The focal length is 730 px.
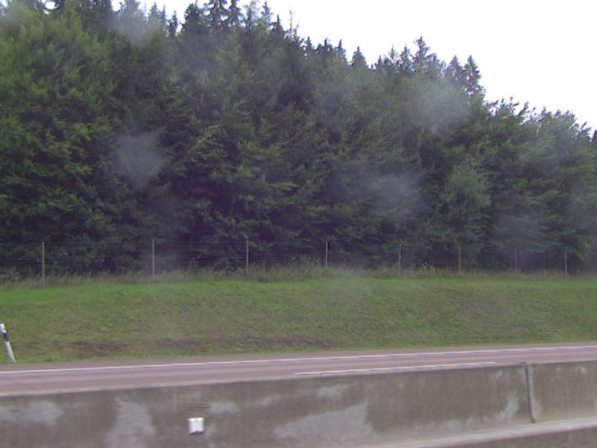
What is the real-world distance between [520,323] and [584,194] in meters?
18.6

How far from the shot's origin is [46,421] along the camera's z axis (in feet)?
13.9

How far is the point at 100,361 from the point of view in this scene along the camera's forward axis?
1705cm

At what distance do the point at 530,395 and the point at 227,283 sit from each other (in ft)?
85.9

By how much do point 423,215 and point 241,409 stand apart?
39804 millimetres

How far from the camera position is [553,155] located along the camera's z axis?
5208 cm

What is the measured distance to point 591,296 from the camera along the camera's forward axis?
44.8 metres

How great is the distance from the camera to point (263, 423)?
508 centimetres

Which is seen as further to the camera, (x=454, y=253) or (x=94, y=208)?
(x=454, y=253)

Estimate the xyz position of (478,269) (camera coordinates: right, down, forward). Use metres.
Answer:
(10.97, 2.71, 45.43)

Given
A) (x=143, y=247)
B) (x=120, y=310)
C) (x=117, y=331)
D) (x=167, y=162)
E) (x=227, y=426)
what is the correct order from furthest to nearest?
(x=167, y=162)
(x=143, y=247)
(x=120, y=310)
(x=117, y=331)
(x=227, y=426)

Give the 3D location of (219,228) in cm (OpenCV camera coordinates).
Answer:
(-403, 24, 3678)

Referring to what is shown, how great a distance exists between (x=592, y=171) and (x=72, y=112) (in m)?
40.6

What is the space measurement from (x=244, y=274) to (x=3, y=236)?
11443mm

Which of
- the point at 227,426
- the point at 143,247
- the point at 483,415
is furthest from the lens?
the point at 143,247

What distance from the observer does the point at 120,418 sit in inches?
178

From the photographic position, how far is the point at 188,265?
39086mm

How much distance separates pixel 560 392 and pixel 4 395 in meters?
5.11

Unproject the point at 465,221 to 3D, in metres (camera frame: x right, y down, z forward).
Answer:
(9.95, -0.09, 44.81)

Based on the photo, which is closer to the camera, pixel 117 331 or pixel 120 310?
pixel 117 331

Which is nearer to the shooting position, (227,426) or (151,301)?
(227,426)

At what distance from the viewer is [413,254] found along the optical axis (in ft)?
148

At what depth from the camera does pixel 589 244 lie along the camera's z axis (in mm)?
53323
